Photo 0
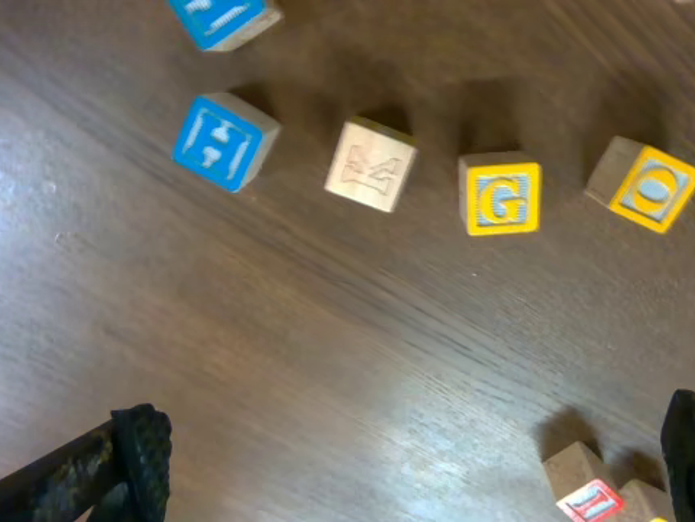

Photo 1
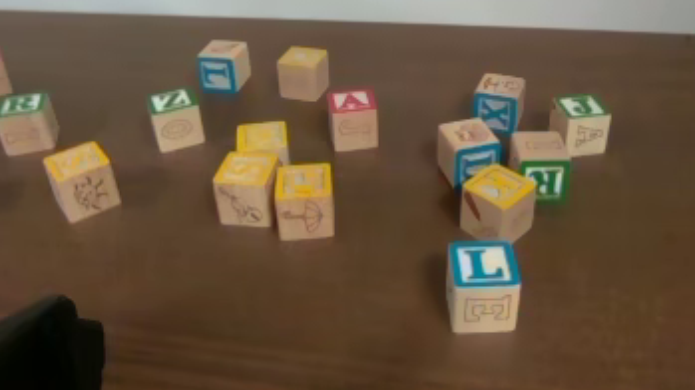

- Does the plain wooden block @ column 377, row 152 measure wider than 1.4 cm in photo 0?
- Yes
